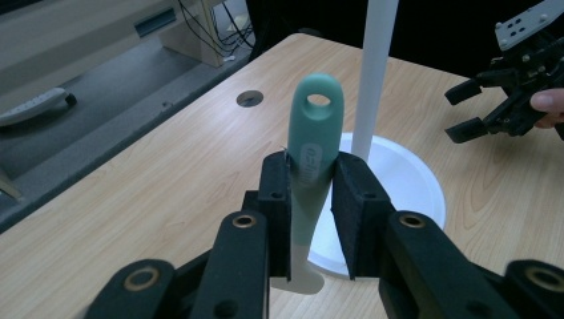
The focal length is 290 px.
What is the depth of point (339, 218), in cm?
9.6
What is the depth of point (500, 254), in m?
0.30
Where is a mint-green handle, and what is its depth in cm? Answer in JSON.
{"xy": [315, 120], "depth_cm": 9.2}
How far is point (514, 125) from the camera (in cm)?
30.2
